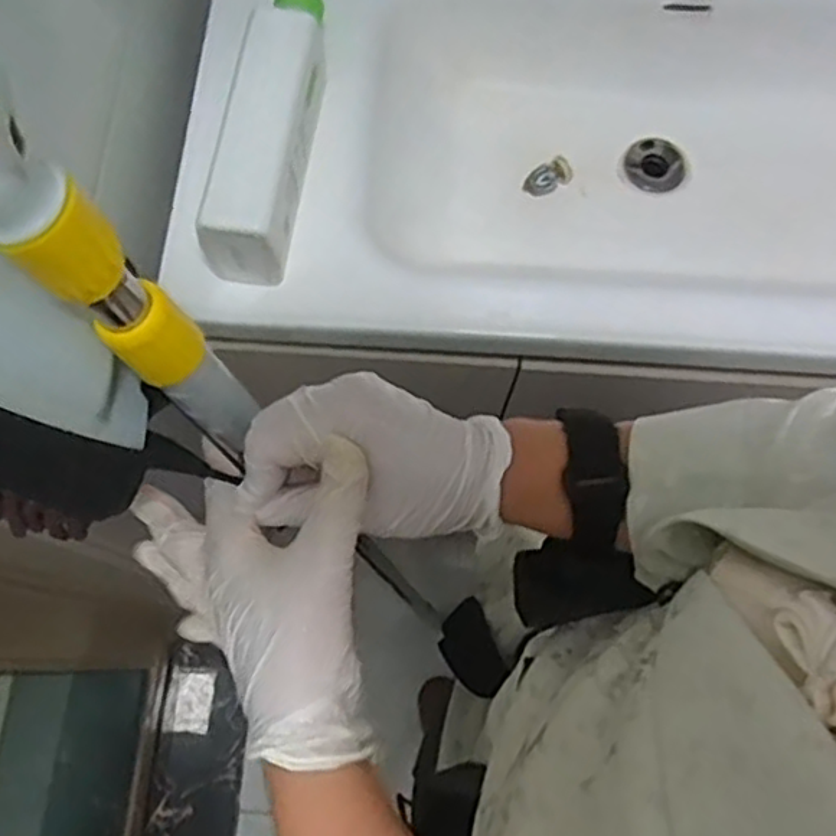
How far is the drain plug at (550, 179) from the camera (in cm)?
84.8
